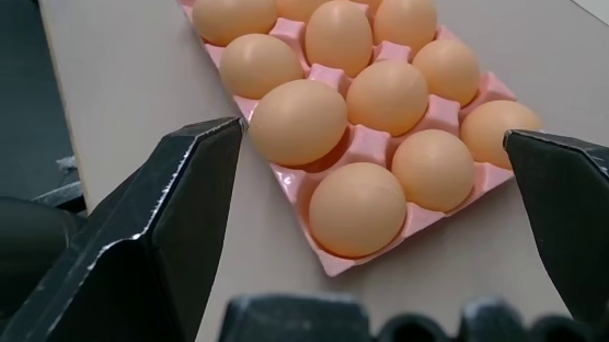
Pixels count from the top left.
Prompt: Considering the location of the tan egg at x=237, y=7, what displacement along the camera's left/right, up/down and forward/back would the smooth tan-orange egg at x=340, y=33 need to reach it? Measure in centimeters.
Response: left 6 centimeters, up 2 centimeters and forward 1 centimeter

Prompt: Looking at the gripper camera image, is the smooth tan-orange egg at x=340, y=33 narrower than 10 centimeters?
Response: yes

